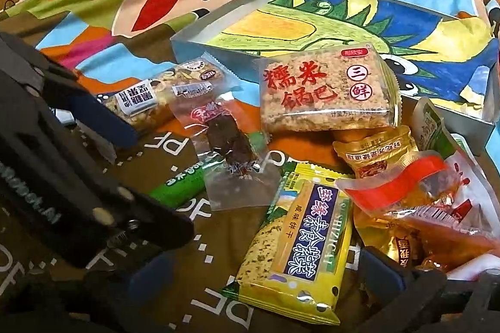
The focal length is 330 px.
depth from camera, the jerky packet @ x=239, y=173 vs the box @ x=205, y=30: closer
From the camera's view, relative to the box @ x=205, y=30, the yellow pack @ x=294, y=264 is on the right.
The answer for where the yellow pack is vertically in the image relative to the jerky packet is down.
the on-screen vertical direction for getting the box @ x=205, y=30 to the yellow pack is down
